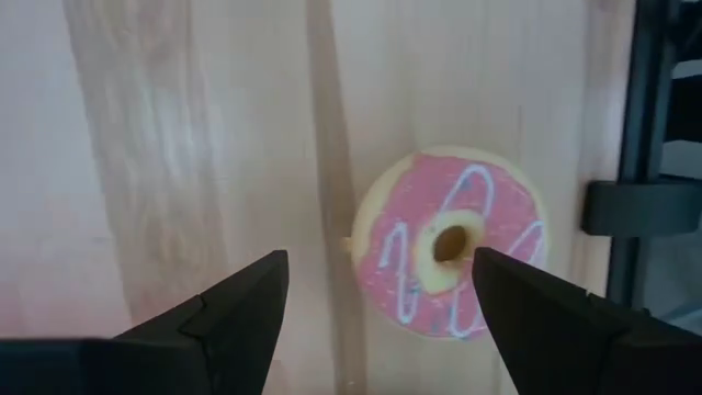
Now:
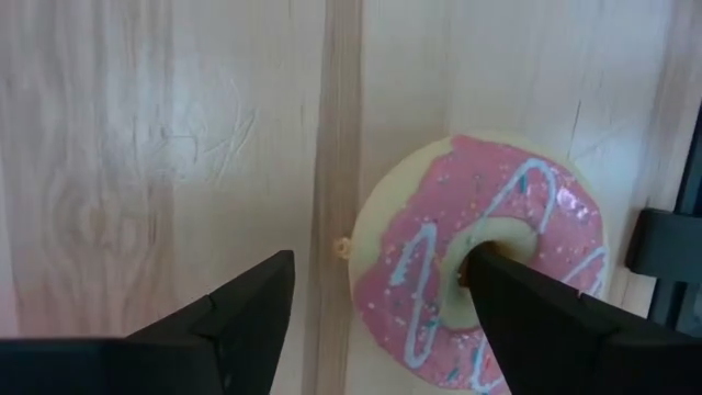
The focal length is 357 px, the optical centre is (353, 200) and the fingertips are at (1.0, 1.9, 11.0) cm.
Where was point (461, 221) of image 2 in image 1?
[423, 217]
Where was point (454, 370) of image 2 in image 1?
[436, 322]
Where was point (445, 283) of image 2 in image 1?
[420, 262]
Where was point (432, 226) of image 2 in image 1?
[403, 223]
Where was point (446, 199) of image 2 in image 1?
[411, 203]
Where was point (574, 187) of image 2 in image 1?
[508, 180]
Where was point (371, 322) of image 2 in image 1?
[371, 294]
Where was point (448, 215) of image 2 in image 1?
[413, 214]
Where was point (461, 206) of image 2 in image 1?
[422, 207]
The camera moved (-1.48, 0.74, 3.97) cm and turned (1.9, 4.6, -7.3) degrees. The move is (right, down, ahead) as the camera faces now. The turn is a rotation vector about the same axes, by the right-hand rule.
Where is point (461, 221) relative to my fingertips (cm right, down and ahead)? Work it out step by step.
Same point in image 1: (423, 217)
Lens distortion: small
Corrected for the turn = (423, 217) rotated by (-1.9, -4.6, 7.3) degrees = (390, 235)
Parallax in x = 390 − 461 = -71 px
Pixels from centre = 390 − 353 = 37 px
Depth = (focal length × move right − pixels from centre × move ahead) / parallax = (357 × (-1.48) − 37 × 3.97) / (-71) = (-528.36 − 146.89) / (-71) = -675.25 / (-71) = 9.5 cm
Right of the camera = (x − centre x) × depth / focal length = (461 − 353) × 9.5 / 357 = 2.9 cm
Down from the camera = (y − centre y) × depth / focal length = (221 − 200) × 9.5 / 357 = 0.6 cm
Offset = (right, down, depth) − fingertips = (2.9, 0.6, 9.5) − (1.0, 1.9, 11.0) = (1.9, -1.3, -1.5) cm
If I closed now, would that point be between the fingertips? maybe
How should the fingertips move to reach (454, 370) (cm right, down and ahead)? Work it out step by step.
Same point in image 1: (436, 322)
Lens distortion: small
Corrected for the turn = (436, 322) rotated by (-1.9, -4.6, 7.3) degrees = (390, 341)
Parallax in x = 390 − 454 = -64 px
Pixels from centre = 390 − 353 = 37 px
Depth = (focal length × move right − pixels from centre × move ahead) / parallax = (357 × (-1.48) − 37 × 3.97) / (-64) = (-528.36 − 146.89) / (-64) = -675.25 / (-64) = 10.6 cm
Right of the camera = (x − centre x) × depth / focal length = (454 − 353) × 10.6 / 357 = 3.0 cm
Down from the camera = (y − centre y) × depth / focal length = (370 − 200) × 10.6 / 357 = 5.0 cm
Offset = (right, down, depth) − fingertips = (3.0, 5.0, 10.6) − (1.0, 1.9, 11.0) = (2.0, 3.1, -0.4) cm
If I closed now, would that point be between the fingertips? no
